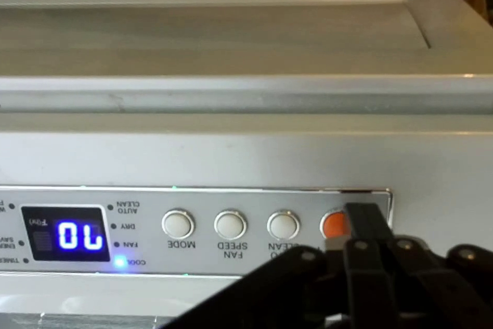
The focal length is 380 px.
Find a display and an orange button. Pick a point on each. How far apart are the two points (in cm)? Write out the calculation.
Display: at (65, 234), depth: about 19.1 cm
Orange button: at (334, 225), depth: about 18.3 cm
Difference across the image: about 13.3 cm
Depth difference = 19.1 - 18.3 = 0.8 cm
Total distance = sqrt(difference across the image^2 + depth difference^2) = sqrt(13.3^2 + 0.8^2) = 13.3 cm
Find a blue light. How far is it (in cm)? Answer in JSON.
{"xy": [120, 262], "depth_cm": 19.4}
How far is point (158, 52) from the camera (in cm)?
19.4
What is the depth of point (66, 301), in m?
0.20
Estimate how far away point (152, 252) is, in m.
0.19
